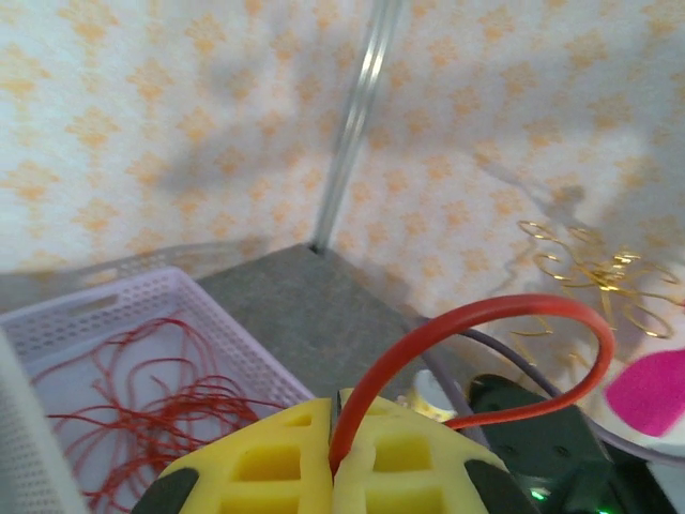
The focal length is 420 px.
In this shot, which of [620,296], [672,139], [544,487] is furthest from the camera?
[620,296]

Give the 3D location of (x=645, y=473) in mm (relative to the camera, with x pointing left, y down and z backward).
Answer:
(-194, 135, -262)

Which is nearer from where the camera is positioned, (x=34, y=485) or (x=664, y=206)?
(x=34, y=485)

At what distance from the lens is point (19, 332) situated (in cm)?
50.9

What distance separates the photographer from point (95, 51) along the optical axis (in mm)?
470

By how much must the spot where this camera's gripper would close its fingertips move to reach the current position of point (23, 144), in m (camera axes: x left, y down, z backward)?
(0.353, -0.162, -0.373)

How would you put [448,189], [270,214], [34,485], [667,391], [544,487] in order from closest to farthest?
[544,487], [34,485], [667,391], [448,189], [270,214]

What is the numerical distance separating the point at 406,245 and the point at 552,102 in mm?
367

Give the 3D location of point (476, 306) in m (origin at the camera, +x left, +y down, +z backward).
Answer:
(-0.023, 0.008, -0.069)

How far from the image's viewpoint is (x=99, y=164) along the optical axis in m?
0.54

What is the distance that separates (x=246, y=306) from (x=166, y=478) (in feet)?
2.29

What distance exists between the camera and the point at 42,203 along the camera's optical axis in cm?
51.5

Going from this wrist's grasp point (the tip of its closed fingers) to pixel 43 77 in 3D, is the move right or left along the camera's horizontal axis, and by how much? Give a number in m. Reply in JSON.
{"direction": "left", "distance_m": 0.316}

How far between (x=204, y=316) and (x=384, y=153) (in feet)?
1.53

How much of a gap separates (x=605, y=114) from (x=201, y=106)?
57.7 centimetres

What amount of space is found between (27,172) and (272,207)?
423 mm

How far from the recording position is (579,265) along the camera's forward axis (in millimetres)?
664

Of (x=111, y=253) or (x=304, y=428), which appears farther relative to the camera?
(x=111, y=253)

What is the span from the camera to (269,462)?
0.07m

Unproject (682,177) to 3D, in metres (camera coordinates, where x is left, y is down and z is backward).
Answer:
(-0.462, -0.108, -0.558)

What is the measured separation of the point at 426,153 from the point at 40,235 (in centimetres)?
62.3

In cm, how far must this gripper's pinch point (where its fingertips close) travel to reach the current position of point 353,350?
64.5

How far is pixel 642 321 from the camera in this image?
0.63m

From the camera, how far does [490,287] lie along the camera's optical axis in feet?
2.54

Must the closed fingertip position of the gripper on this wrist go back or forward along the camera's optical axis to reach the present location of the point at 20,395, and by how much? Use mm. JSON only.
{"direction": "forward", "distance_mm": 306}

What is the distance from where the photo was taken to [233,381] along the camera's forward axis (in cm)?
59.8
